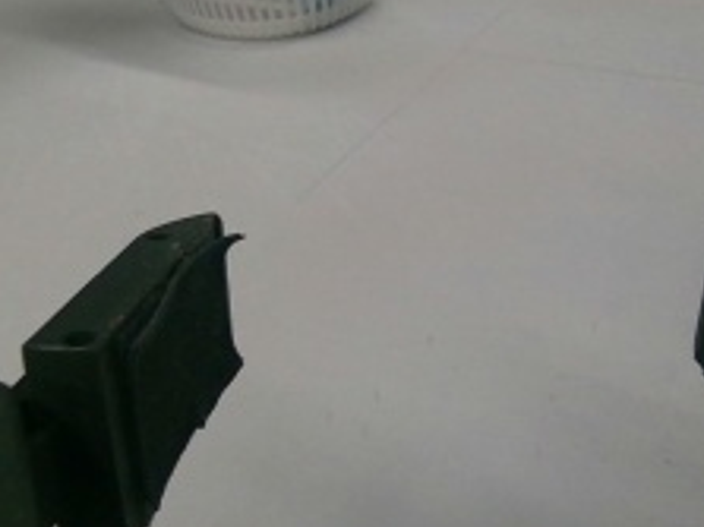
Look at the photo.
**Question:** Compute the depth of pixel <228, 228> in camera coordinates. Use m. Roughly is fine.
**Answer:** Roughly 0.24 meters from the viewpoint.

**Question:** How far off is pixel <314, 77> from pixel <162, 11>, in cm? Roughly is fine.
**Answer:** They're about 15 centimeters apart.

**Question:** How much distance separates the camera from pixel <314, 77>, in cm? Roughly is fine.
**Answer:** About 33 centimeters from the camera.

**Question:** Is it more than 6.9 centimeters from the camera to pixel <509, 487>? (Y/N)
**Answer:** Y.

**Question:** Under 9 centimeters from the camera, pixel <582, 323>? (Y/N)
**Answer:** N.

